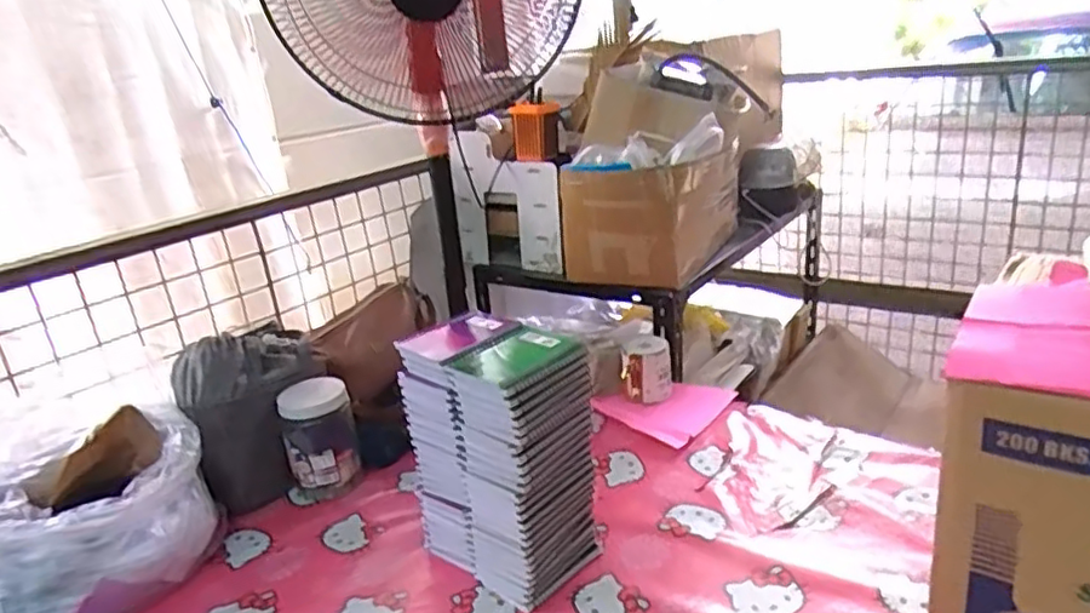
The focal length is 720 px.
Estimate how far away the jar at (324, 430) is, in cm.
107.9
